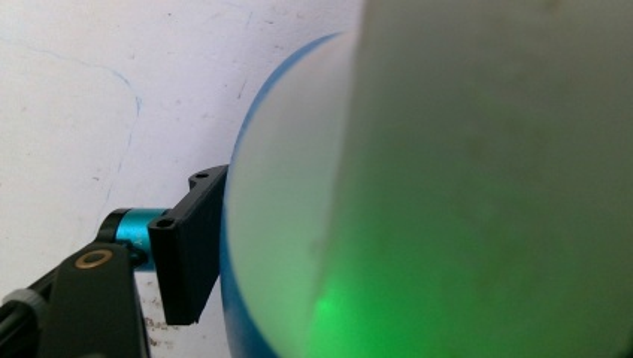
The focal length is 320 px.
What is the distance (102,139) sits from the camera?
225 millimetres

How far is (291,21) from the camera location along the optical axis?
23.3cm

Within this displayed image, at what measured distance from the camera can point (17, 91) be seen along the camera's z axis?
0.765 ft

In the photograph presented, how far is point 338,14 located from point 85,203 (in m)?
0.221

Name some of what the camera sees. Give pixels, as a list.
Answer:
- bottle (448,187)

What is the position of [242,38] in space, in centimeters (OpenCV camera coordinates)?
(-5.2, -10.2, 23.3)

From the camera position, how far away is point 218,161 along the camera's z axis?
8.66 inches

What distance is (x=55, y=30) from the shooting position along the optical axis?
240 mm

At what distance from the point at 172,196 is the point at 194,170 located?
22mm

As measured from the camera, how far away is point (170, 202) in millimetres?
216

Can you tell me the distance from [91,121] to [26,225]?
0.271 ft

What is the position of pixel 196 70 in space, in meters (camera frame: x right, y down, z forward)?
(-0.085, -0.077, 0.230)

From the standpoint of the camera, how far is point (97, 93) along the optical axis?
231mm

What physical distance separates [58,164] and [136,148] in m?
0.056

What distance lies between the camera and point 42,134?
227 mm
